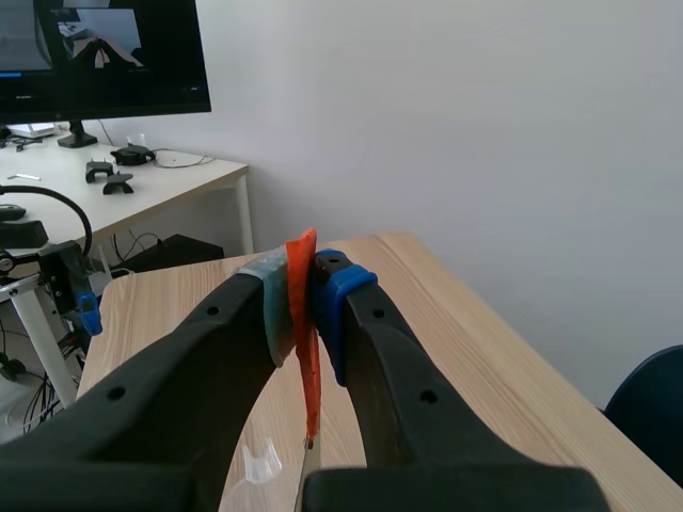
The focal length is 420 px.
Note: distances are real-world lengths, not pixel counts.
The estimated distance from point (158, 360) to point (360, 200) is 1.106 m.
The camera's distance to point (236, 32) comes out to 1.110 m.
Weighing point (567, 416) against point (158, 360) for camera distance, the nearer is point (158, 360).
Between point (276, 240) and point (648, 73), the greater distance from the camera belongs to point (276, 240).
The z-distance from the camera to point (360, 200) is 1.162 m.
